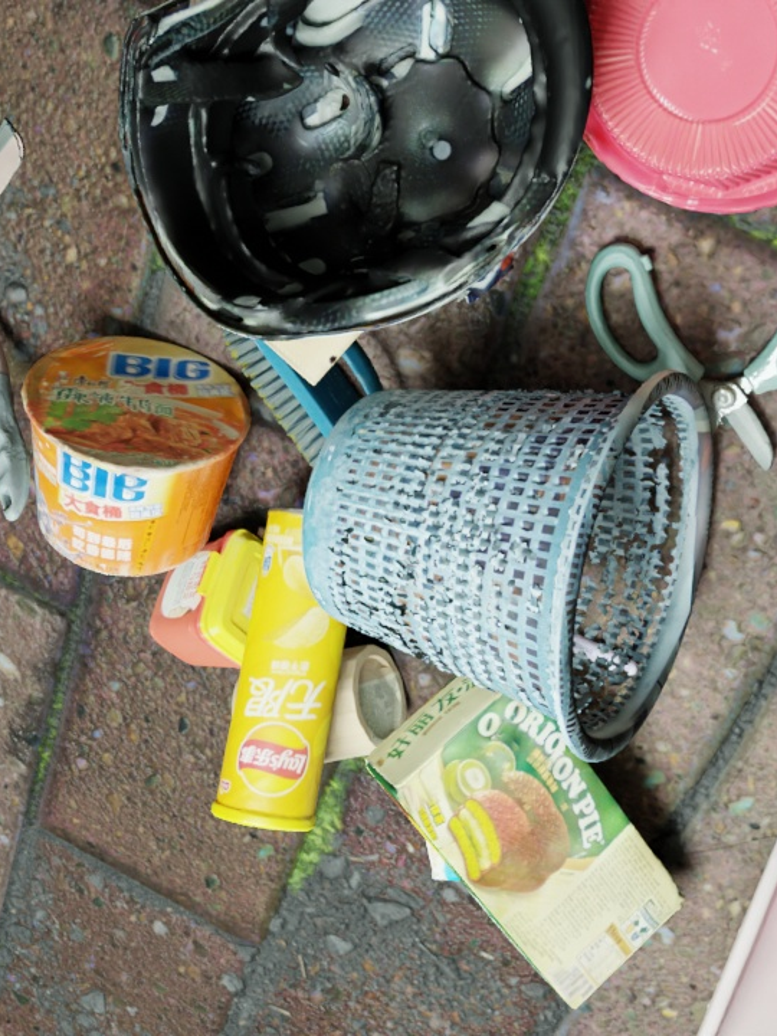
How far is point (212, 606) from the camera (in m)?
0.92
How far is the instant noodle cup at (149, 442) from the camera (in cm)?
91.4
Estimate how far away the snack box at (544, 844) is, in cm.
90.3
